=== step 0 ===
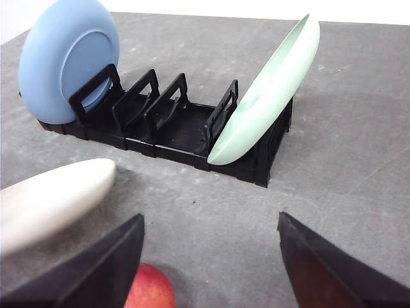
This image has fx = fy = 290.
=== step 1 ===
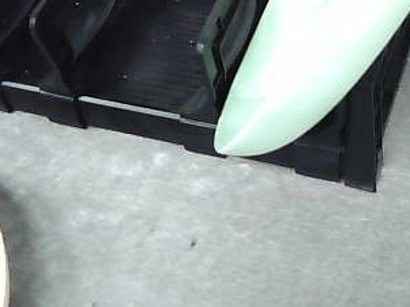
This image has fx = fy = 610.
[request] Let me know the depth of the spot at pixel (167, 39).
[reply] Roughly 37.1 cm.
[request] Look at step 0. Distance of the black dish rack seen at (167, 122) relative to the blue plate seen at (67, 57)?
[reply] My estimate is 15.5 cm.
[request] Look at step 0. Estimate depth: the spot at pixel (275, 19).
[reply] About 67.4 cm.
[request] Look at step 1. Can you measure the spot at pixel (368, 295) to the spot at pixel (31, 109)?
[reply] Roughly 21.9 cm.
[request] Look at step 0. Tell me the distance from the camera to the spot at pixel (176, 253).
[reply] The camera is 31.6 cm from the spot at pixel (176, 253).
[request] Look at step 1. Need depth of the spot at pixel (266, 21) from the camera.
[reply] It's 32.6 cm away.
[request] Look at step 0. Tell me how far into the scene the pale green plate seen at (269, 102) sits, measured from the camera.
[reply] I'd say 24.7 cm.
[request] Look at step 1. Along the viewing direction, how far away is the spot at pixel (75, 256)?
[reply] It's about 31.2 cm away.
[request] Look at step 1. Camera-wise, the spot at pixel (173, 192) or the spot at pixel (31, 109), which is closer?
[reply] Closer: the spot at pixel (173, 192)
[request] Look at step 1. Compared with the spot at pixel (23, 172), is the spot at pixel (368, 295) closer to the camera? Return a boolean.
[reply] True
